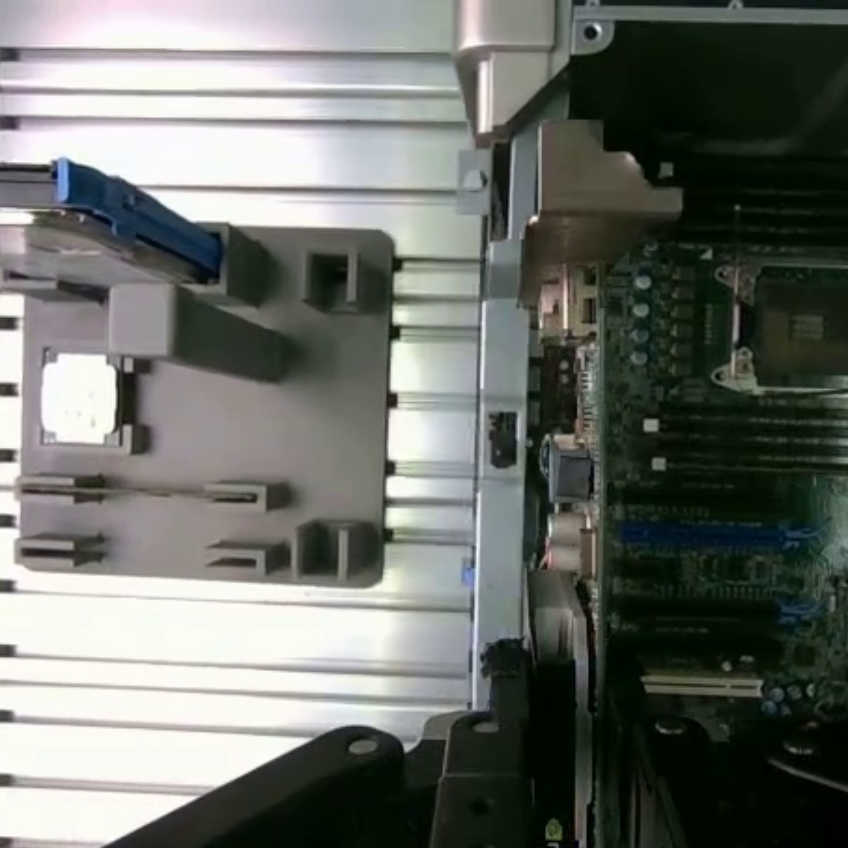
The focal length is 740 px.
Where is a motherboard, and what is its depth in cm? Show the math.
Location: (830, 421)
Edge pixels: (830, 247), (835, 716)
Size in pixels = √((835 - 830)² + (716 - 247)²) = 469 px
Real size ≈ 26.0 cm
Distance from the camera = focal length · real size / size in pixels = 740 · 26.0 / 469 = 41.0 cm
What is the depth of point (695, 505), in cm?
40.7
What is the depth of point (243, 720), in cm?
43.6
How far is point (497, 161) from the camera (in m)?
0.275
